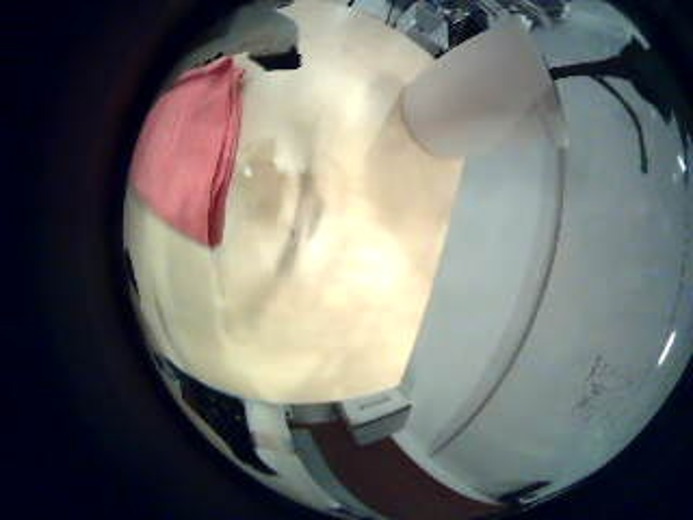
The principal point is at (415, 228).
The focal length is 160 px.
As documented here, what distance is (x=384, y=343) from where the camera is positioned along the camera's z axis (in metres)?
0.27

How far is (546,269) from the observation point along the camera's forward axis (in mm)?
499

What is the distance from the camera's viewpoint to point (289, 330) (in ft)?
0.55

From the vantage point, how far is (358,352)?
240 millimetres

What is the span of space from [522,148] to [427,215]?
69.8 centimetres

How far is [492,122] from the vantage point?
15.4 cm

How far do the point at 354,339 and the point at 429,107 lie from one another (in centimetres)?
37.5

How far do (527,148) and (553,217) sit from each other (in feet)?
1.16

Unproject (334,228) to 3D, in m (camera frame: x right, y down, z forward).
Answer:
(-0.106, -0.001, 0.199)

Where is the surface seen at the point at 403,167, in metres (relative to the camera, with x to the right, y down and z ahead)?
(-0.019, -0.098, 0.250)

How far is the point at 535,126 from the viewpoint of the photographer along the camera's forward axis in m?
0.13

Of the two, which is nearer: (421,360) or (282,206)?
(282,206)

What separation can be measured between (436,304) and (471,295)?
0.728 feet

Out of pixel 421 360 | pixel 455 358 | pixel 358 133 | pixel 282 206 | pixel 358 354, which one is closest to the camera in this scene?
pixel 282 206

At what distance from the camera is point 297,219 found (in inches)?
6.68

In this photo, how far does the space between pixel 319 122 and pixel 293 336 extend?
29.9 cm

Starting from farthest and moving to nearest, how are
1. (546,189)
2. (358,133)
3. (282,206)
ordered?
(546,189) > (358,133) > (282,206)

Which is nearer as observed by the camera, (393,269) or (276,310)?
(276,310)

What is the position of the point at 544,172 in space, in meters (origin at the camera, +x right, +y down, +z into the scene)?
(0.550, -0.242, 0.555)

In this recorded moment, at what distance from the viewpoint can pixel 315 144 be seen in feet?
0.55

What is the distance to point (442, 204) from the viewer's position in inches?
12.33

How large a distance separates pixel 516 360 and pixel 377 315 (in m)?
0.65

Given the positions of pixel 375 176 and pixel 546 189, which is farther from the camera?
pixel 546 189
